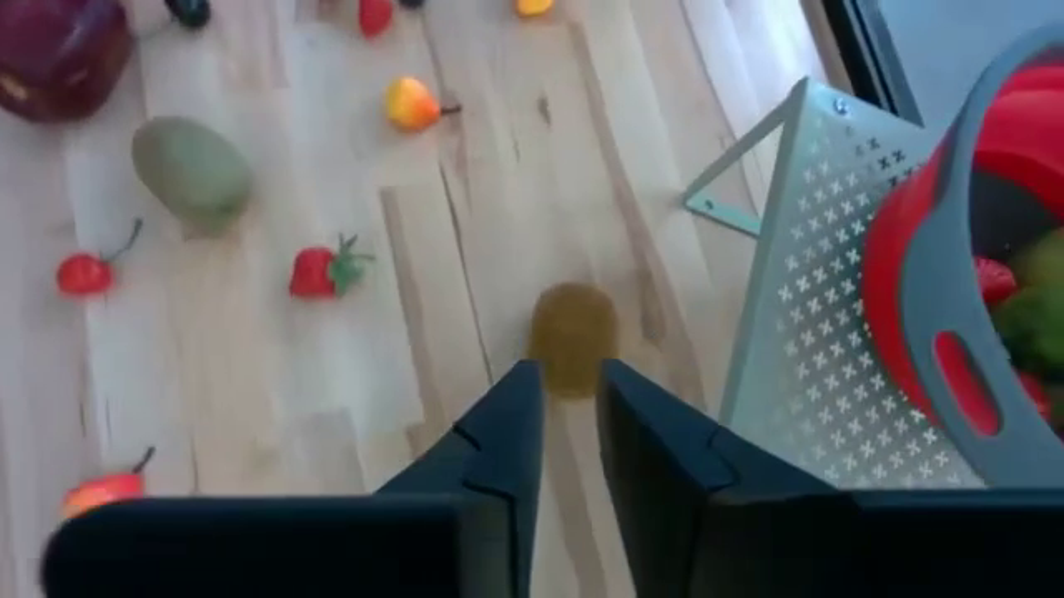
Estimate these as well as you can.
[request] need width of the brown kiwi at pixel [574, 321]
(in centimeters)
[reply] 5.3 centimeters
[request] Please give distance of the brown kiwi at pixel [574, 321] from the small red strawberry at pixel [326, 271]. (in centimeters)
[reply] 14.8 centimeters
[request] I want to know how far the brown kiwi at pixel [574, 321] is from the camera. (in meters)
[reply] 0.322 meters
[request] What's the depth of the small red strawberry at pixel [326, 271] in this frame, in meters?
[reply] 0.317 meters
